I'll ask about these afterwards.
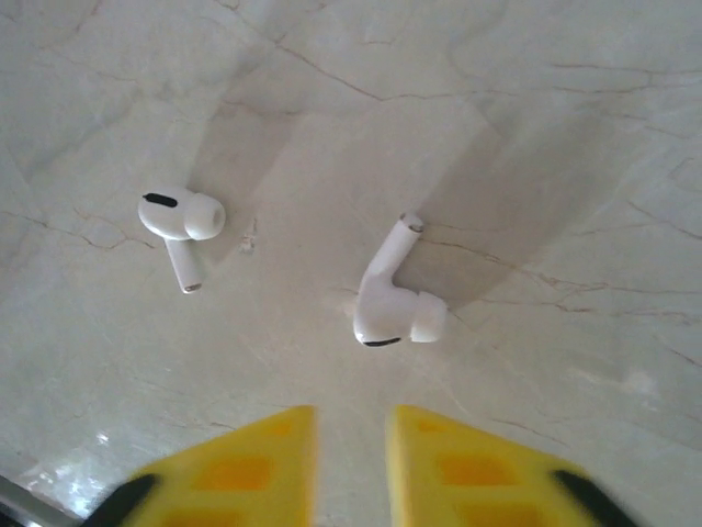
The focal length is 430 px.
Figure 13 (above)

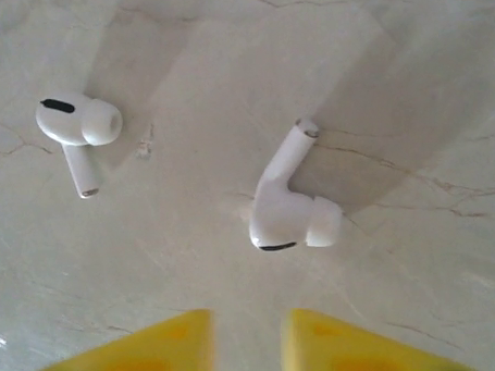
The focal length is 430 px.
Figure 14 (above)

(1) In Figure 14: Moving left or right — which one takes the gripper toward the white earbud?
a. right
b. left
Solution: b
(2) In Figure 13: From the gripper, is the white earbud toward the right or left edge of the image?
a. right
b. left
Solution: b
